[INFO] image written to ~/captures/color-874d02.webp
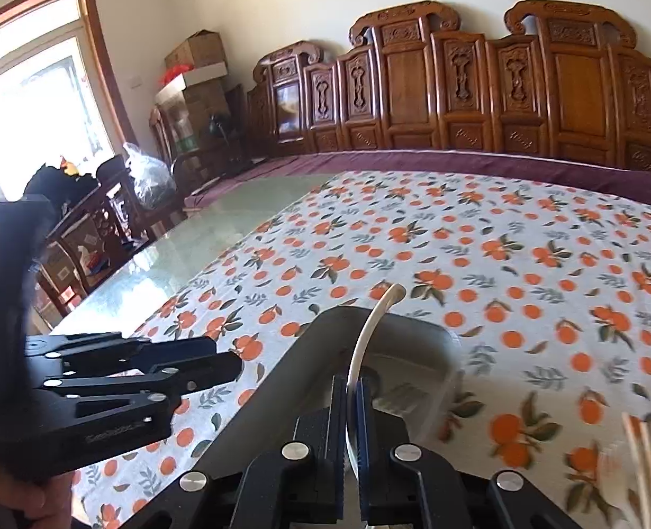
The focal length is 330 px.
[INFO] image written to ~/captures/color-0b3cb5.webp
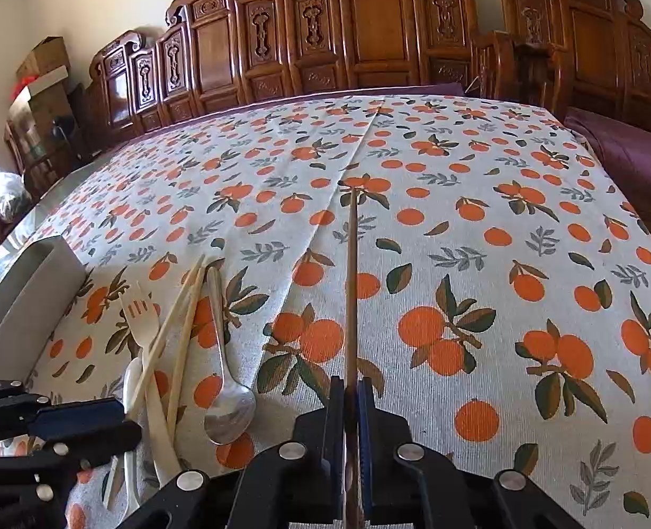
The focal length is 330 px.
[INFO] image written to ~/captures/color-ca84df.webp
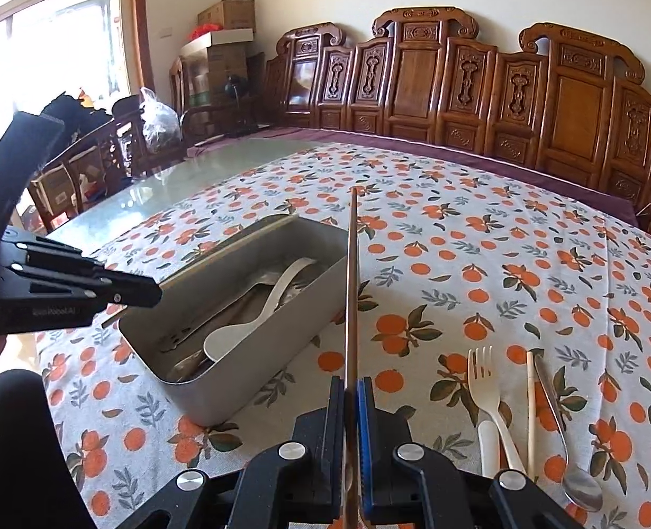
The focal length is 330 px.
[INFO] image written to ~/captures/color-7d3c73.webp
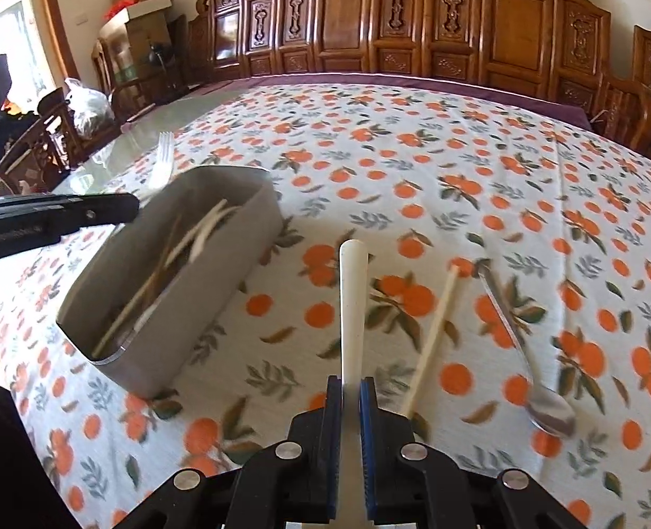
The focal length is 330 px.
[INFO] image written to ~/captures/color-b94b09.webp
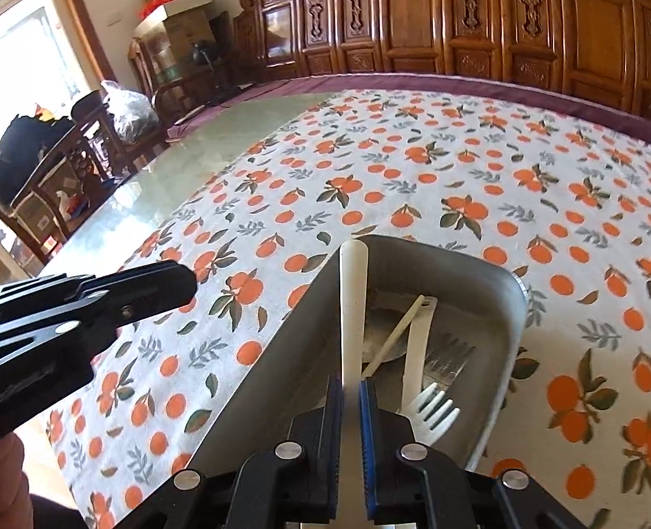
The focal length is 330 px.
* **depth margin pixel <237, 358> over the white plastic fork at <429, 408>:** 0.086 m
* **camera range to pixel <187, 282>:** 0.140 m
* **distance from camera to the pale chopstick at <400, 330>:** 0.195 m
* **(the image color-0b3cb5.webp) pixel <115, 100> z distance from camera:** 1.427 m
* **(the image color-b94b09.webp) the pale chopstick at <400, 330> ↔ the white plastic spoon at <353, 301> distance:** 0.069 m
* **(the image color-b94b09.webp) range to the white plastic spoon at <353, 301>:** 0.140 m
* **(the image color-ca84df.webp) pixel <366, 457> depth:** 0.074 m
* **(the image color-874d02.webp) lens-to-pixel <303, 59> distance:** 1.480 m
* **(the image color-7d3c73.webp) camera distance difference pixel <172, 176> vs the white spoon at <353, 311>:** 0.306 m
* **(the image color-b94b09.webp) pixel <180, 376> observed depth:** 0.240 m
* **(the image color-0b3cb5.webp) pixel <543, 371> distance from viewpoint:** 0.130 m
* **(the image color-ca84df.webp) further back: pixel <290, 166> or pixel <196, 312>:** Pixel <290, 166>
